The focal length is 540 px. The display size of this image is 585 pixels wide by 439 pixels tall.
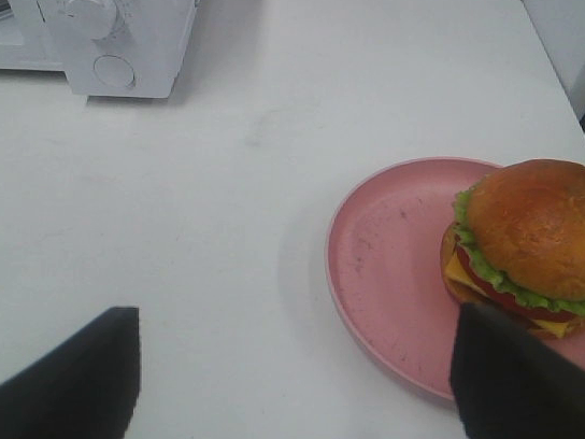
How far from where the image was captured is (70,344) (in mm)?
97

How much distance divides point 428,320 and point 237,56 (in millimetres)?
356

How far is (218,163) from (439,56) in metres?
0.282

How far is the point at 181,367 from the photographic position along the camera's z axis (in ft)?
1.190

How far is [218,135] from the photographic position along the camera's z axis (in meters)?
0.503

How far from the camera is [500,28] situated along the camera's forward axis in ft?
2.041

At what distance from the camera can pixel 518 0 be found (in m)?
0.662

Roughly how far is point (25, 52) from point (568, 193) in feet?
1.473

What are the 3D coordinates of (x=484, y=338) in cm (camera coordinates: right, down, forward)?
(3.7, 2.3, 10.5)

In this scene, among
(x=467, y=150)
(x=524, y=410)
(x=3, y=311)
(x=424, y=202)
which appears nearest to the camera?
(x=524, y=410)

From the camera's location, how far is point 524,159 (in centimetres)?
48.6

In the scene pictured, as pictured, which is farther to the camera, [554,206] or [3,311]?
[3,311]

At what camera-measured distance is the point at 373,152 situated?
0.490 meters

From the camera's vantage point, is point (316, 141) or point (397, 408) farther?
point (316, 141)

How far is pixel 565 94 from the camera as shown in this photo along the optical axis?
21.55 inches

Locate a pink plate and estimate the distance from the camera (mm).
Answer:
(383,258), 408 mm

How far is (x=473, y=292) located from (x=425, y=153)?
0.167 metres

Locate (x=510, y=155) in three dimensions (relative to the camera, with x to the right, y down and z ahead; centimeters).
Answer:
(19.8, -5.8, 48.9)

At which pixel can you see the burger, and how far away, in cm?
[544,237], 30.6 cm
